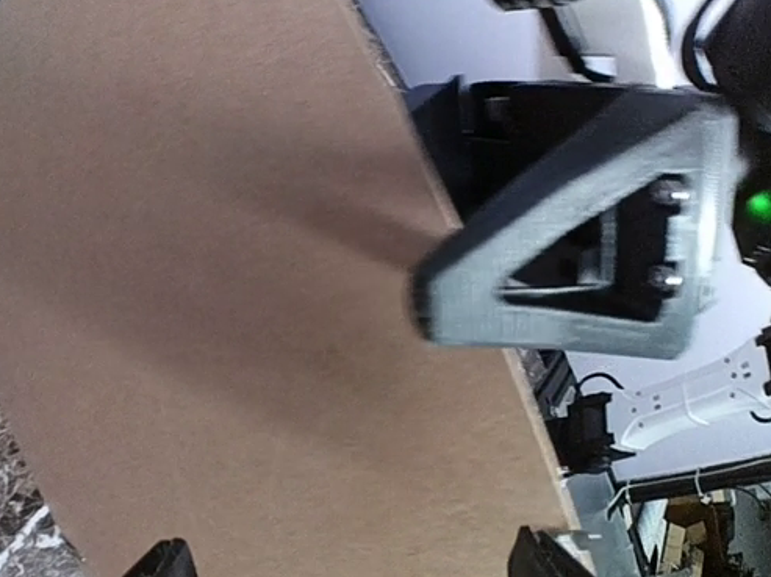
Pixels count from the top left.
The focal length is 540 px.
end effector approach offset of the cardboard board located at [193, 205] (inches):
3.7
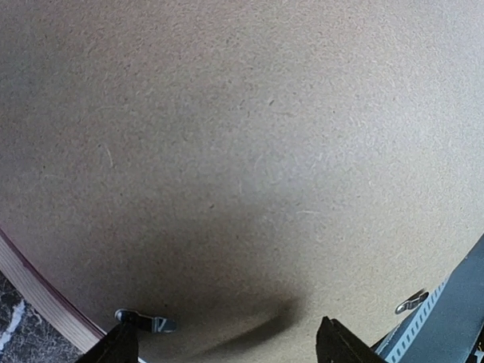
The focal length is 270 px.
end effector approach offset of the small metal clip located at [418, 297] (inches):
0.9
